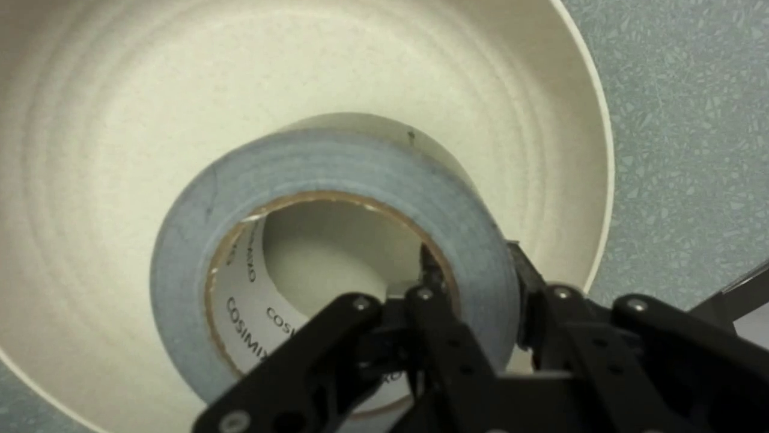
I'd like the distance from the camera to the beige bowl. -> approximately 6.6 in
